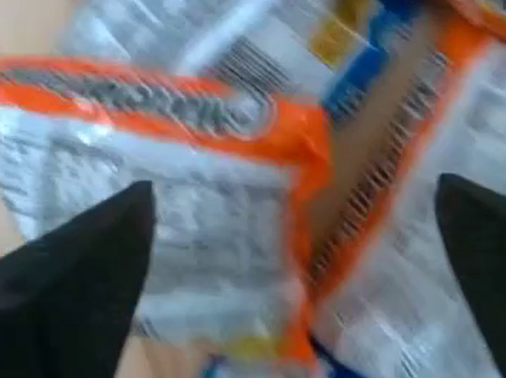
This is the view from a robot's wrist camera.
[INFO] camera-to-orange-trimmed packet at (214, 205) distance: 138 mm
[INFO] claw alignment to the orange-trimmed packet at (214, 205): Left: 23 mm / down: 15 mm
